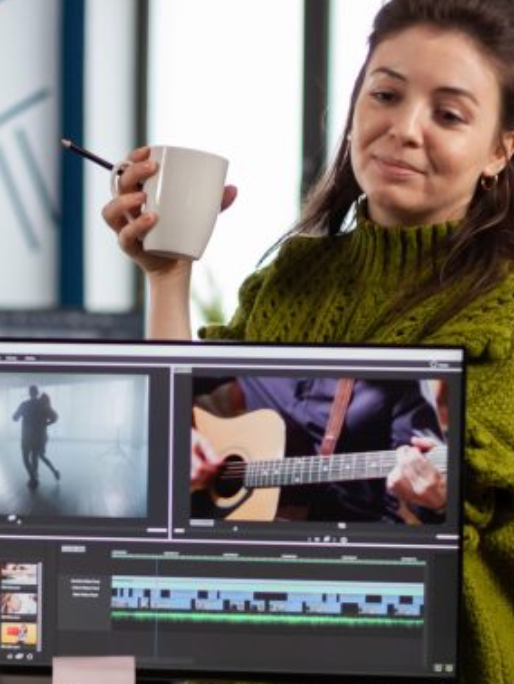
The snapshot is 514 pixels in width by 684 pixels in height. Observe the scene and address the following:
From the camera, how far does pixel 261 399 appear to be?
5.76 feet

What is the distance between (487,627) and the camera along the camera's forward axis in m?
1.76

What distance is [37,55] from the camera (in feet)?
18.0

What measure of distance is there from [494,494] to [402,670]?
18cm

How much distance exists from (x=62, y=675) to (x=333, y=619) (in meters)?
0.24

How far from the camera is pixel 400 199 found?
1.91 m

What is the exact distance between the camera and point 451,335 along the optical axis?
1823 mm

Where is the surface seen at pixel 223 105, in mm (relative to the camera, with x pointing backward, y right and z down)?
(-5384, -89, -623)

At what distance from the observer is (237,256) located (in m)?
5.23

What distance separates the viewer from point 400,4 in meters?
1.98

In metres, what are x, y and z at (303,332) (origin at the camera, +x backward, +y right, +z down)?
(-1.96, 0.04, -0.01)

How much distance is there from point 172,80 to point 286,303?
11.8 ft

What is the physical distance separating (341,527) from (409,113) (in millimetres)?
420

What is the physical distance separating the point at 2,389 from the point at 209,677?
31cm

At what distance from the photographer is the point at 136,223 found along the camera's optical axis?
77.7 inches

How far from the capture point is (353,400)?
5.73ft

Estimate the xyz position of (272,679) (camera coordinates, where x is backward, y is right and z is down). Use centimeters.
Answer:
(-173, 1, 29)

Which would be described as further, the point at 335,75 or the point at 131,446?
the point at 335,75

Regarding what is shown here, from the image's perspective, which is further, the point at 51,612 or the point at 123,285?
the point at 123,285

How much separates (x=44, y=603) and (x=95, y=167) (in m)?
3.78
